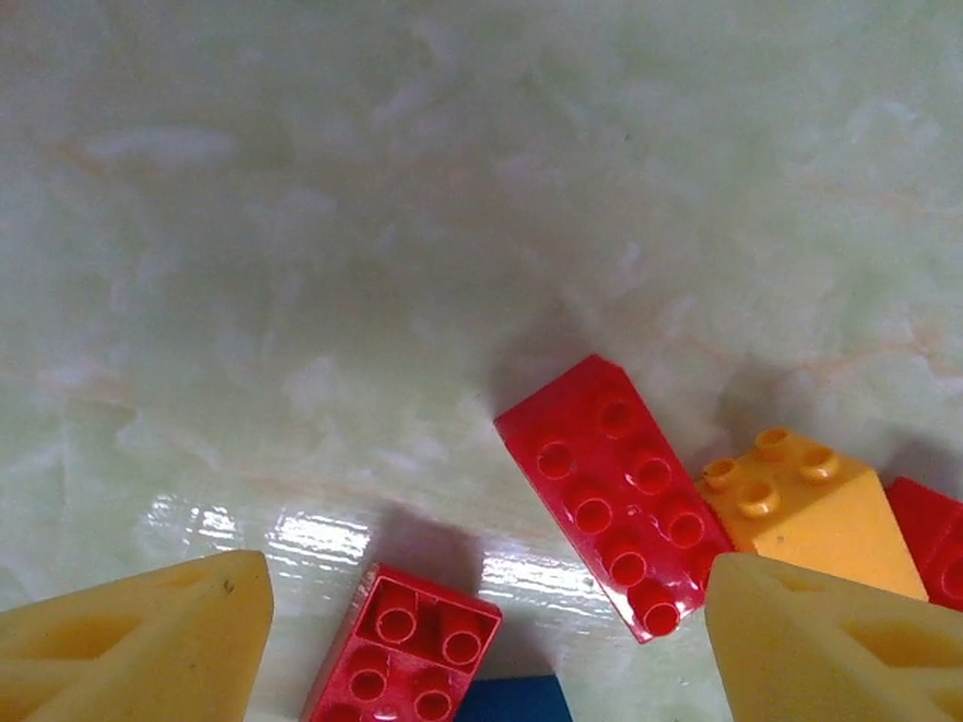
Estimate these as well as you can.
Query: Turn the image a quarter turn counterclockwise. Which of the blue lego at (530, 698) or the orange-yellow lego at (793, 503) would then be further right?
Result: The blue lego.
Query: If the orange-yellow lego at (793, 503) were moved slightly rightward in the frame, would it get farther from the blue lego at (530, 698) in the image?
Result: Yes.
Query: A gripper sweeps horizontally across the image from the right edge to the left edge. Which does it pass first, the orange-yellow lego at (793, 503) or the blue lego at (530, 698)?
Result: The orange-yellow lego.
